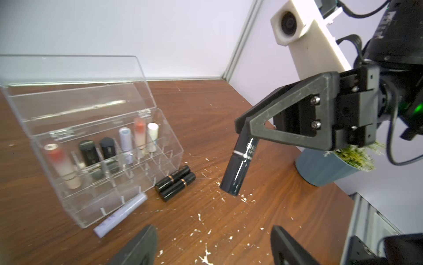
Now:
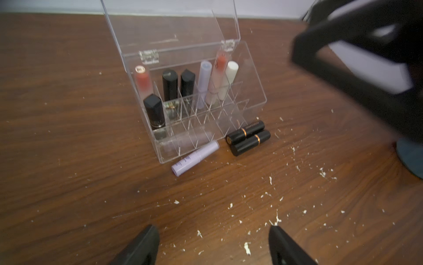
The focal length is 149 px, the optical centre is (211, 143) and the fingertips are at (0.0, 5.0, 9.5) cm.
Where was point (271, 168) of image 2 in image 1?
[200, 205]
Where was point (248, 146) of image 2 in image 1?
[175, 190]
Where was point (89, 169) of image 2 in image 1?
out of view
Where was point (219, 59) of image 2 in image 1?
[137, 125]
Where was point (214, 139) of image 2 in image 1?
[142, 191]
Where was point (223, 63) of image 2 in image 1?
[141, 127]
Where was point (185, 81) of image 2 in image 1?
[105, 147]
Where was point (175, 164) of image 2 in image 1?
[98, 226]
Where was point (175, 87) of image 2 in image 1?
[95, 153]
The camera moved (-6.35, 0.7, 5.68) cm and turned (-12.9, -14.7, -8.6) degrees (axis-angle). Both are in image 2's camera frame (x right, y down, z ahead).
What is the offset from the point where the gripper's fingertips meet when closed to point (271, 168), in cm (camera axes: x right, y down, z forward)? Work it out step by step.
Same point in image 1: (200, 205)
Lens distortion: small
Corrected for the turn = (200, 205) rotated by (12.9, 14.7, 8.6) degrees = (232, 169)
Disparity in x = 232 - 271 = -39 px
Pixels from centre = 232 - 211 = 21 px
Depth = (focal length * move right - pixels from centre * move ahead) / disparity = (149 * (-6.35) - 21 * 5.68) / (-39) = (-946.15 - 119.28) / (-39) = -1065.43 / (-39) = 27.3 cm
Right of the camera ≈ 11.0 cm
Down from the camera ≈ 4.2 cm
Offset = (right, down, depth) - fingertips = (11.0, 4.2, 27.3) - (0.0, 5.0, 9.5) = (11.0, -0.8, 17.8) cm
Between the fingers? no
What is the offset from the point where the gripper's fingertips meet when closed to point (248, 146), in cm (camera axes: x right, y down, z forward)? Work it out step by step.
Same point in image 1: (175, 190)
Lens distortion: small
Corrected for the turn = (175, 190) rotated by (12.9, 14.7, 8.6) degrees = (211, 151)
Disparity in x = 211 - 248 = -37 px
Pixels from centre = 211 - 211 = 0 px
Depth = (focal length * move right - pixels from centre * move ahead) / disparity = (149 * (-6.35) - 0 * 5.68) / (-37) = (-946.15 - 0) / (-37) = -946.15 / (-37) = 25.6 cm
Right of the camera = (x - centre x) * depth / focal length = (248 - 211) * 25.6 / 149 = 6.4 cm
Down from the camera = (y - centre y) * depth / focal length = (146 - 143) * 25.6 / 149 = 0.5 cm
Offset = (right, down, depth) - fingertips = (6.4, 0.5, 25.6) - (0.0, 5.0, 9.5) = (6.4, -4.5, 16.1) cm
Between the fingers? no
